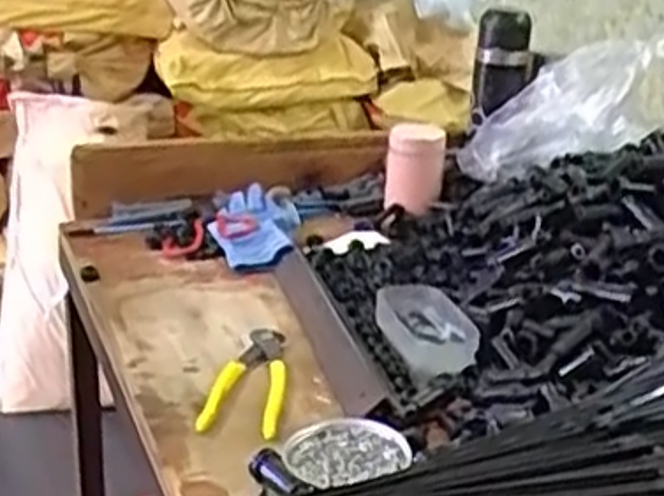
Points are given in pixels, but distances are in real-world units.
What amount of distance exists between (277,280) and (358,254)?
0.327 ft

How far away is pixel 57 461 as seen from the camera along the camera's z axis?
6.048 feet

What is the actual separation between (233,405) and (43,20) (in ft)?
5.026

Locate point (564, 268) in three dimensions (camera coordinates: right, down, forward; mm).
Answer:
(204, 18, 944)

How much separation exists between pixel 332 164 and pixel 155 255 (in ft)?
0.872

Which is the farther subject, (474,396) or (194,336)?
(194,336)

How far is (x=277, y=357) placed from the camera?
90.8cm

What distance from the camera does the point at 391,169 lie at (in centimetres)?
120.3

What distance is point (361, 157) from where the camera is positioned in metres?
1.267

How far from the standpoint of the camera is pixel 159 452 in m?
0.784

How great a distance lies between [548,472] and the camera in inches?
23.10

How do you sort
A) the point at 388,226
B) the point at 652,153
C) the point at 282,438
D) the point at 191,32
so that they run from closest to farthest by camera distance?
the point at 282,438, the point at 652,153, the point at 388,226, the point at 191,32

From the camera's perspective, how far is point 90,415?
120.5 centimetres

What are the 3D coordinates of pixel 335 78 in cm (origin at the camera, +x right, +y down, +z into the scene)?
(0.7, -34.6, 219.3)

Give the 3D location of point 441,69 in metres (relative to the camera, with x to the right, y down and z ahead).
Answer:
(0.232, -0.380, 2.297)

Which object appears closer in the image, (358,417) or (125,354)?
(358,417)

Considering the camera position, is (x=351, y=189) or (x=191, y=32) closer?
(x=351, y=189)

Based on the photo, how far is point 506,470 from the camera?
1.931 ft

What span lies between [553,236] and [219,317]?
0.316 meters

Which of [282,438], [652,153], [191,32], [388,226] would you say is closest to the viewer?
[282,438]

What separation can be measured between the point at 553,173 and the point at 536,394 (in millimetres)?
351

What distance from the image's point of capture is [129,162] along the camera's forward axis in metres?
1.172

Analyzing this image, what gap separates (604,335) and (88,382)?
60.7 centimetres
